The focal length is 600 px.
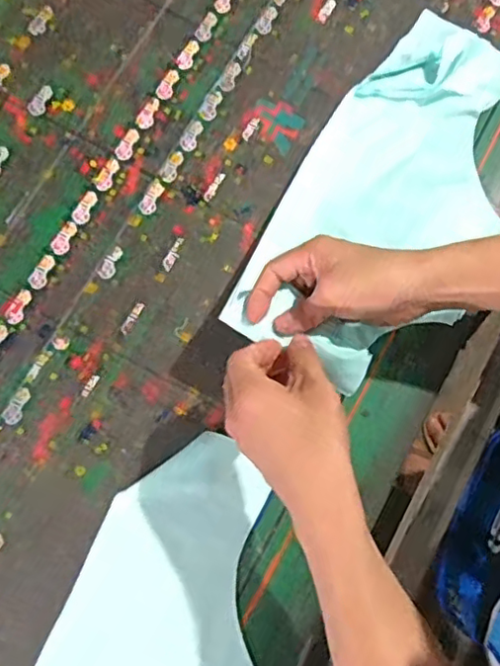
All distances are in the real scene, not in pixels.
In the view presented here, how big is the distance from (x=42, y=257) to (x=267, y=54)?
11.77 inches

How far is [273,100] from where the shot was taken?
0.605 metres

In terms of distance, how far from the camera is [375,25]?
0.615 m

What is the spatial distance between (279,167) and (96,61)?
220mm

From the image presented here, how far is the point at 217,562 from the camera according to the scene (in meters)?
0.535

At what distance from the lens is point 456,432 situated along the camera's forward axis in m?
0.522

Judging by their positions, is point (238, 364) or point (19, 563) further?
point (19, 563)

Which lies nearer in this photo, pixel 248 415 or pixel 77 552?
pixel 248 415

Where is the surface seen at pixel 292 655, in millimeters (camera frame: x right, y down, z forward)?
(40, 273, 517)

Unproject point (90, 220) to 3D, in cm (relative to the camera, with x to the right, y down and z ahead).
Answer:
(-14.5, -10.8, 61.5)

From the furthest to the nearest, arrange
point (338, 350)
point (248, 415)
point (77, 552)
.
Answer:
point (77, 552) > point (338, 350) > point (248, 415)

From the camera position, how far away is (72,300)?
60.2 cm

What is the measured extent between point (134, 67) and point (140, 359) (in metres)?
0.300

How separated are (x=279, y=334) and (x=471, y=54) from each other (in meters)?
0.354

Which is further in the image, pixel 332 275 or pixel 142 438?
pixel 142 438

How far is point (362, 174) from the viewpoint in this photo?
55.9 cm

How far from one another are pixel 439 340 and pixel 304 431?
216mm

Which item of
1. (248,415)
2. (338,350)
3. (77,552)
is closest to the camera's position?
(248,415)

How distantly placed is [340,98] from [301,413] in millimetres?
365

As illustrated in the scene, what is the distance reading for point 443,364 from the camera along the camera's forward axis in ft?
1.746

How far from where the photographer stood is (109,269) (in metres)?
0.601

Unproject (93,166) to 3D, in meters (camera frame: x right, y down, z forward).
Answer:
(-0.145, -0.164, 0.625)

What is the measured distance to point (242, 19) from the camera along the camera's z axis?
63.5 cm
